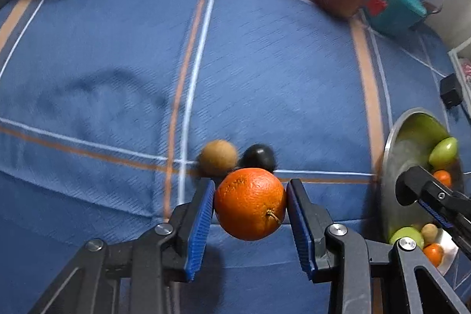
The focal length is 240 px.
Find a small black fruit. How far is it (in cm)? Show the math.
Position in the image: (258, 156)
Opposite edges: (241, 154), (275, 159)
Apparent size = sqrt((275 - 241)**2 + (159 - 154)**2) = 34 px
Actual size ~ 2.5 cm
Depth = focal length * actual size / apparent size = 240 * 2.5 / 34 = 17.6 cm
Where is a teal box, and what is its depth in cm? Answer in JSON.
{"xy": [396, 10], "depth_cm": 28.2}
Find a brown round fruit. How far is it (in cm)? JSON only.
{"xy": [218, 156], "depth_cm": 16.0}
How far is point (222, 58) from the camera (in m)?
0.209
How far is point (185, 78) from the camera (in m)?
0.191
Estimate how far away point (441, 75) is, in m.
0.384
